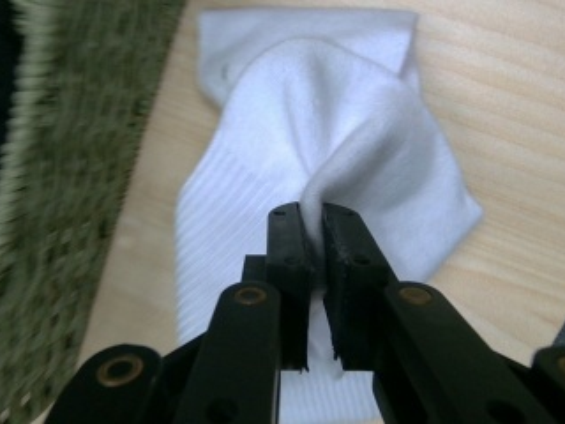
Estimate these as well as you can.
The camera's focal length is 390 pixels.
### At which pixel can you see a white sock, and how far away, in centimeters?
<327, 140>, 11.6 centimeters

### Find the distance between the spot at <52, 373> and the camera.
around 16.8 centimeters

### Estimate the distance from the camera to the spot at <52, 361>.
around 16.4 centimeters

